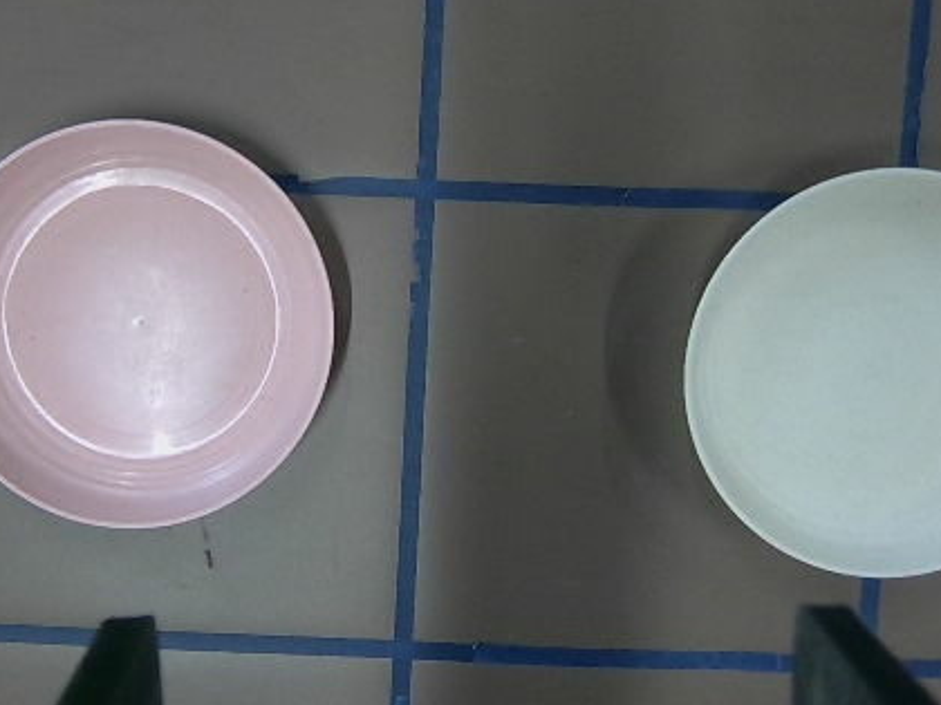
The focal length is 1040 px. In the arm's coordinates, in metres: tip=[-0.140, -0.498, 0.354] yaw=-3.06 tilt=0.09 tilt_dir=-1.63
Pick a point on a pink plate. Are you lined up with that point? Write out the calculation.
Pink plate: at (131, 303)
Spot straight below the gripper: (411, 358)
Error right in the picture ≈ -0.143 m
Error up in the picture ≈ 0.032 m
Picture right, in the arm's axes = (cos(yaw), sin(yaw)) = (cos(-3.06), sin(-3.06)) = (-0.997, -0.082)
Picture up, in the arm's axes = (-sin(yaw), cos(yaw)) = (0.082, -0.997)
Move = error right * picture right + error up * picture up = -0.143 * (-0.997, -0.082) + 0.032 * (0.082, -0.997) = (0.145, -0.020) m
New position = tip + move = (-0.140, -0.498) + (0.145, -0.020) = (0.005, -0.518) m
Distance to move = sqrt(0.145^2 + (-0.020)^2) = 0.146 m
Lined up (within 0.02 m)? 0.146 >= 0.02, so no
